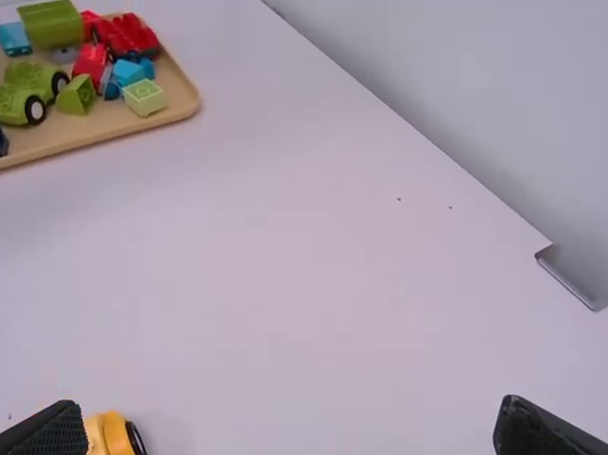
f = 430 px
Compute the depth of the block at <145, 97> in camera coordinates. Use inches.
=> 18in
